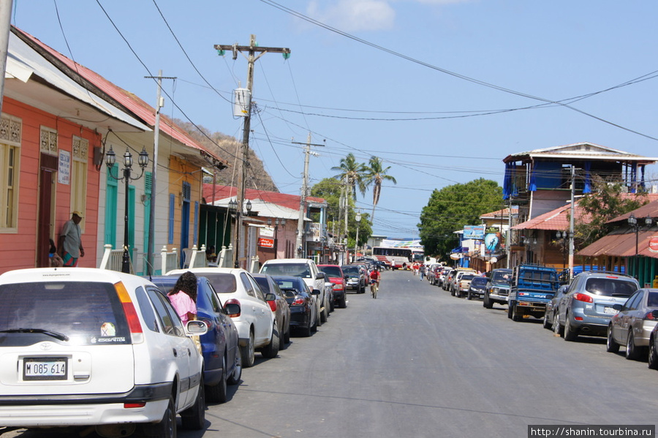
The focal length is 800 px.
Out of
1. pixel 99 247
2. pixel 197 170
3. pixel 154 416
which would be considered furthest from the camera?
pixel 197 170

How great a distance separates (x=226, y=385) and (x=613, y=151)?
58501mm

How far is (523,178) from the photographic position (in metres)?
67.6

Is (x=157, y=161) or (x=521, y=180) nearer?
(x=157, y=161)

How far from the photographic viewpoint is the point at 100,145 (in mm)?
20656

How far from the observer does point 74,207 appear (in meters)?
19.2

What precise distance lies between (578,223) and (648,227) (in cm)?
1649

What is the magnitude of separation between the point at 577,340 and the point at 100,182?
533 inches

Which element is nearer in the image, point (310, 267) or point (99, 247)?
point (99, 247)

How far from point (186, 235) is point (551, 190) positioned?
39.4 metres

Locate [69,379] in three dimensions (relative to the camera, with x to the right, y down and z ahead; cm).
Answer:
(-200, 124, 616)

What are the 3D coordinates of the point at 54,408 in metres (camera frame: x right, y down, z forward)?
(-2.10, 1.45, 6.11)

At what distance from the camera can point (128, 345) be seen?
6.24 metres

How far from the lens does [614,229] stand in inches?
1647

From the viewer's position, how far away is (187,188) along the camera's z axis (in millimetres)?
32156

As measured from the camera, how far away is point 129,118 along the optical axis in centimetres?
1805

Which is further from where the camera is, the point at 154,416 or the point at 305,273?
the point at 305,273

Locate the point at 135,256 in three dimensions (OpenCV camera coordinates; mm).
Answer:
(-5630, 1086, 23266)

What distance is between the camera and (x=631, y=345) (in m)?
16.6

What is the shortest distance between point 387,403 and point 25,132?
31.9 ft

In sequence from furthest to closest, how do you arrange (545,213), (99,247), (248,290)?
(545,213)
(99,247)
(248,290)

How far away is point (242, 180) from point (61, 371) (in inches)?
940

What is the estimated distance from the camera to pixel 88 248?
66.4 ft
